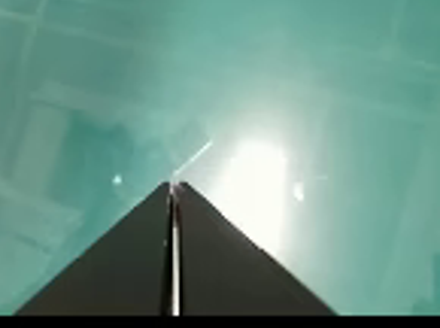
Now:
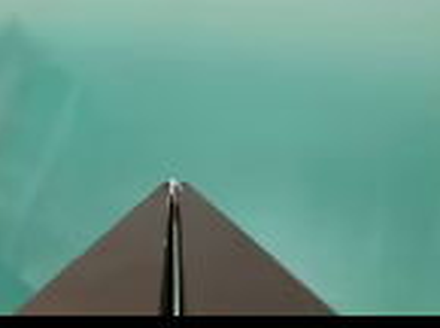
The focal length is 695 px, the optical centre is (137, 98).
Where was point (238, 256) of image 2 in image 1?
on the gripper
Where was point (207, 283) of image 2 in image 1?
on the gripper
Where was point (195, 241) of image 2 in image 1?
on the gripper
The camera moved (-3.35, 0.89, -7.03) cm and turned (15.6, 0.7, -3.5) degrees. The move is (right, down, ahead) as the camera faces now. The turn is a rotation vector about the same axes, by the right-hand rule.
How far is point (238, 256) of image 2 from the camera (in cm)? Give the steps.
Match in image 1: it moves with the camera, so can't triangulate
Depth: about 12.7 cm
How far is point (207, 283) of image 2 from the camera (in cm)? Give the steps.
Match in image 1: it moves with the camera, so can't triangulate
Depth: about 12.3 cm
